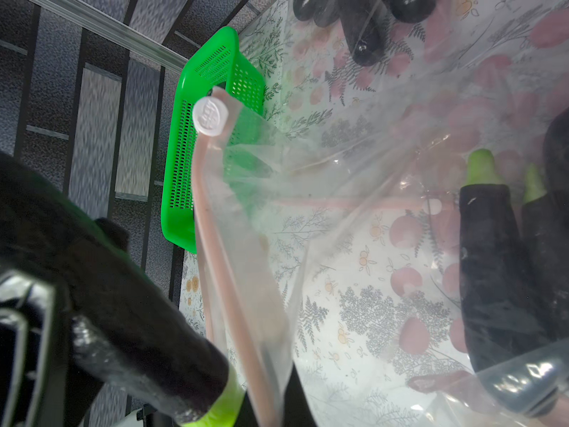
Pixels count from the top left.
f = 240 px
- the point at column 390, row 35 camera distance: 0.298 metres
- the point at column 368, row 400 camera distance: 0.276 metres
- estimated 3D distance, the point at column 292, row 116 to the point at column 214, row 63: 0.237 metres
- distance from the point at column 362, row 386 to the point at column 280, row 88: 0.445 metres
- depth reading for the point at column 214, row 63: 0.504 metres
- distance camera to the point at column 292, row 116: 0.411 metres
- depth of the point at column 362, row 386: 0.282 metres
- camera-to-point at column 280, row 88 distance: 0.443 metres
